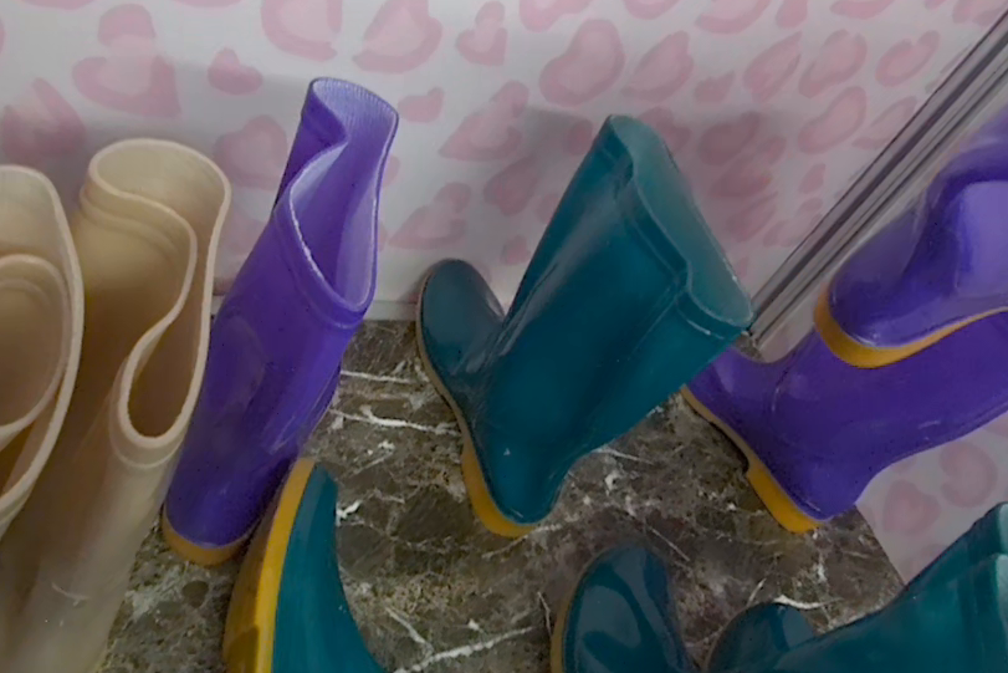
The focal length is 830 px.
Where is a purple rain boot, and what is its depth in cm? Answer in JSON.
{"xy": [308, 278], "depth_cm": 34.2}
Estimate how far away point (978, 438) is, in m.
0.808
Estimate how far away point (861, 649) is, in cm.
40.6
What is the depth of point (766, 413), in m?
0.767
